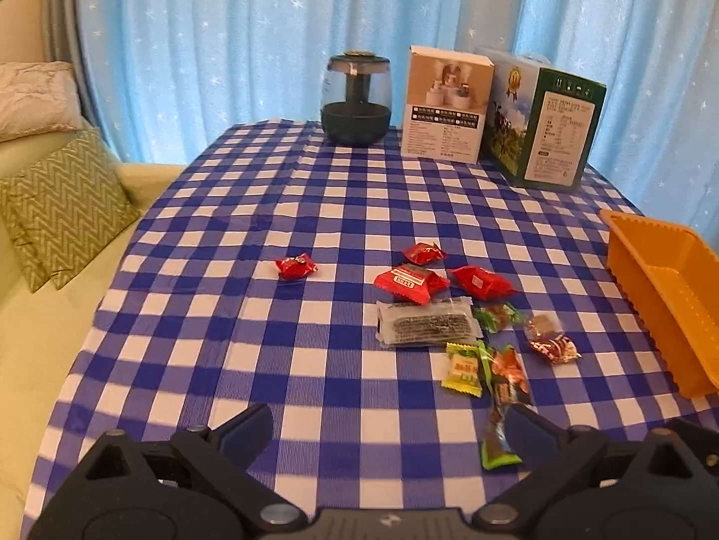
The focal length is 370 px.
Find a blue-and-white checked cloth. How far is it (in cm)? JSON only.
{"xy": [198, 332], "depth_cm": 29.8}
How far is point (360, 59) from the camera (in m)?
0.512
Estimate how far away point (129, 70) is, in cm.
78.8
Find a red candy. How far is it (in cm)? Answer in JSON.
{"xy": [478, 283], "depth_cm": 34.8}
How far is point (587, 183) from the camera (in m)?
0.607
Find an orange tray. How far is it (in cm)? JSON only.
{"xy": [661, 262], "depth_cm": 44.0}
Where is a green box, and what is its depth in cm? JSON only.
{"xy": [542, 118], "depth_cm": 46.1}
